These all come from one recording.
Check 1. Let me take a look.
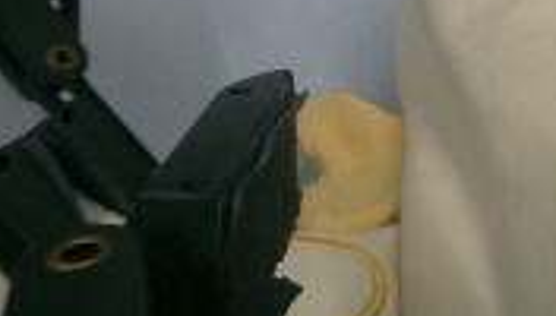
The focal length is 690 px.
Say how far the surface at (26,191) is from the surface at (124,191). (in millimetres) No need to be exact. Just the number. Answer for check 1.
18
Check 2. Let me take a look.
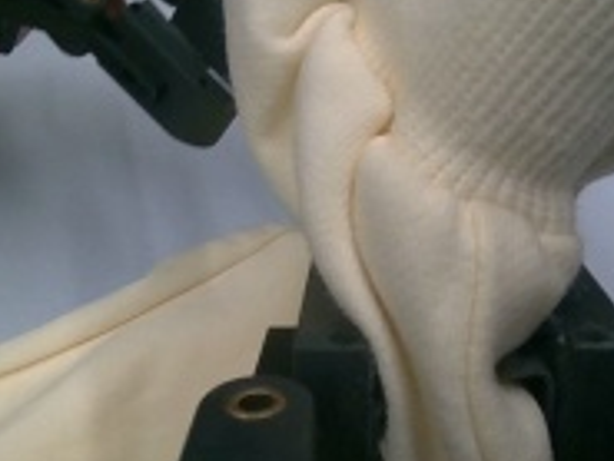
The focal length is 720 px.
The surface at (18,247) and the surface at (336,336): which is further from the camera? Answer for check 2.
surface at (18,247)
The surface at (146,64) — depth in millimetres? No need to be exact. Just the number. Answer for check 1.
218
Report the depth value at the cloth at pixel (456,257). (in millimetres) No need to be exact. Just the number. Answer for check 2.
79
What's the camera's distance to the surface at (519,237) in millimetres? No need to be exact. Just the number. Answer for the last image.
79
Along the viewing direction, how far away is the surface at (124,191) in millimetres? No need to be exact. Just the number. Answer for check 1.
147
